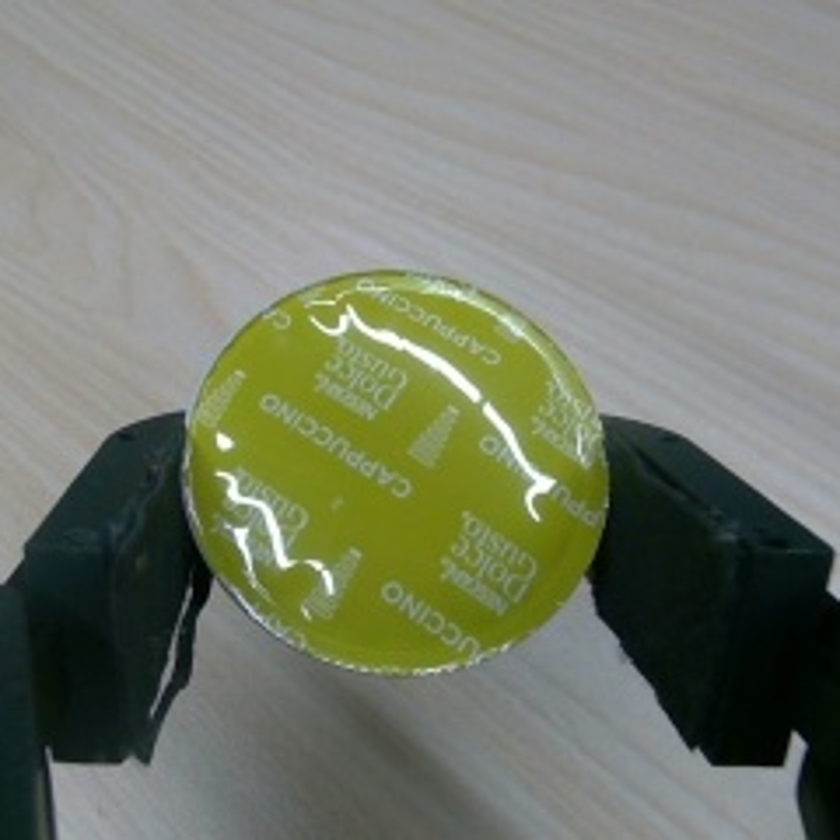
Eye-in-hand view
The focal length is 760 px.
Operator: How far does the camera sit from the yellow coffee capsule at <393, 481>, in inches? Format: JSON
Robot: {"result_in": 3.4}
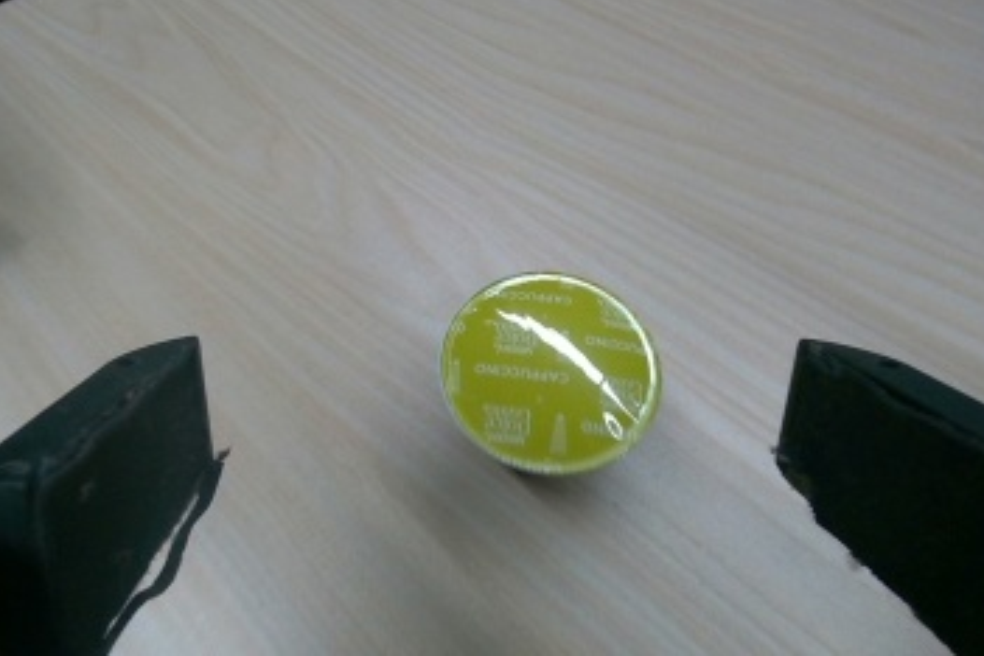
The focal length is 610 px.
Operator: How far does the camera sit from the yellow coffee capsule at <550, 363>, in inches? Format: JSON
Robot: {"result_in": 5.5}
